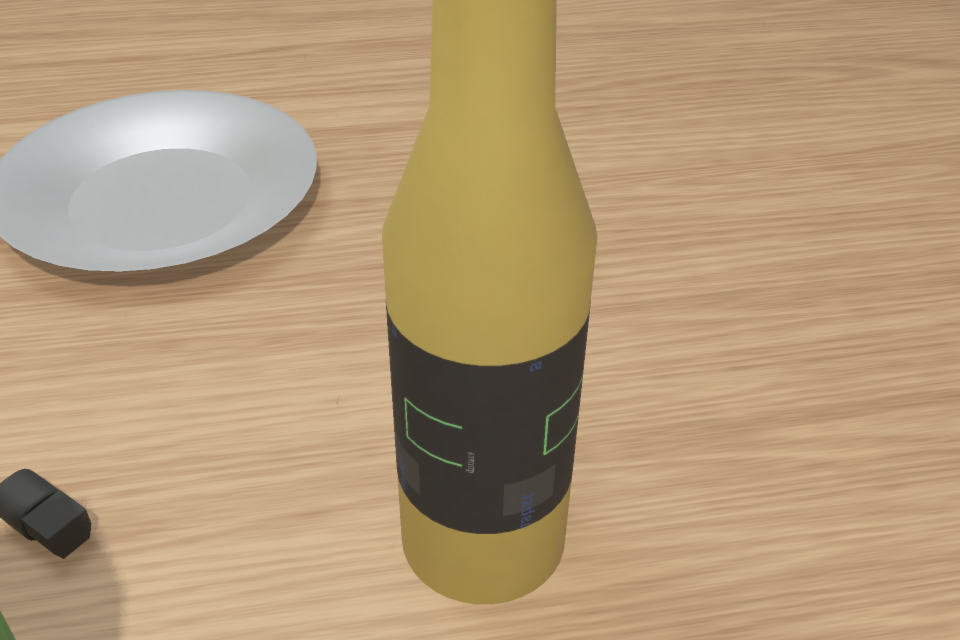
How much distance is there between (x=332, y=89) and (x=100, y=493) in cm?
31.3

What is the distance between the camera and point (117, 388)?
43.5cm

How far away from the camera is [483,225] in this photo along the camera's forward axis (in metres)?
0.260

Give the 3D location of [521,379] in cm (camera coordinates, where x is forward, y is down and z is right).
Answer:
(28.8, 1.6, 1.2)

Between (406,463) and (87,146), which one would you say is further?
(87,146)

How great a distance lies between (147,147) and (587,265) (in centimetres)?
36.3

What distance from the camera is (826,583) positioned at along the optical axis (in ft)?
1.204

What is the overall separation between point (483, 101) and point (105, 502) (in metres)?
0.236

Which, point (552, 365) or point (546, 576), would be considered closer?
point (552, 365)

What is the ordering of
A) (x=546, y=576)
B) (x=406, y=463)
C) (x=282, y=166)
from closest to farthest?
(x=406, y=463) → (x=546, y=576) → (x=282, y=166)

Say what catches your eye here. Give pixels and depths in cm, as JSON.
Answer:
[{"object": "plate", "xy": [153, 180], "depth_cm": 54.3}]

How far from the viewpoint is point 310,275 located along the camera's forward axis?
49.2cm

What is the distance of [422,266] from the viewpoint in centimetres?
27.0

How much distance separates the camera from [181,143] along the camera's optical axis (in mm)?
567

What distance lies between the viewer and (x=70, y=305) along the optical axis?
474mm

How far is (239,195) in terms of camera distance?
0.534 meters

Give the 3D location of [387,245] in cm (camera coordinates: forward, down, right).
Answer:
(28.1, -2.0, -2.5)

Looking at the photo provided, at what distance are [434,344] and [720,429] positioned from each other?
0.593ft
